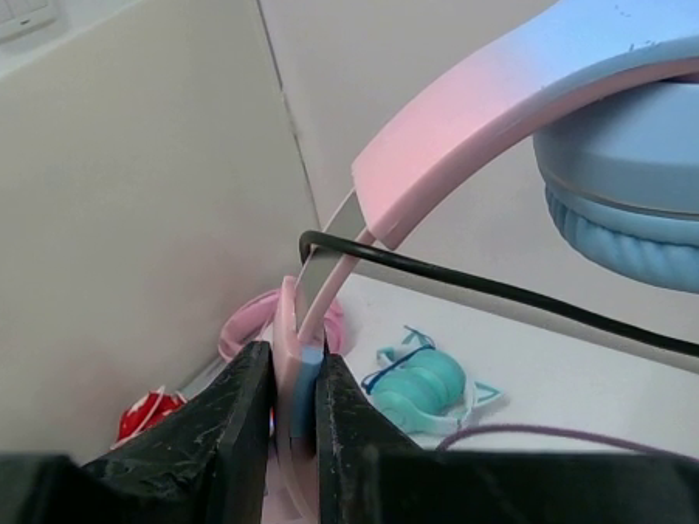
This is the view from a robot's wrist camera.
Ranking the surface at [278, 509] and the surface at [217, 51] by depth, the farther comes out as the surface at [217, 51].
The camera's distance to the surface at [537, 340] is greater than its distance to the surface at [560, 461] by 88.5 centimetres.
Comparing the surface at [326, 434] and the surface at [37, 41], the more distant object is the surface at [37, 41].
The segment joining the surface at [560, 461] and the surface at [278, 509] has a length of 12.4 centimetres.
The actual distance between the surface at [37, 41] and the surface at [326, 434] is close to 78.5 centimetres.
The 3D distance between the surface at [537, 340] and the surface at [129, 162] comes to 63.2 centimetres.
From the lens, the surface at [129, 162] is about 78.5 centimetres away.
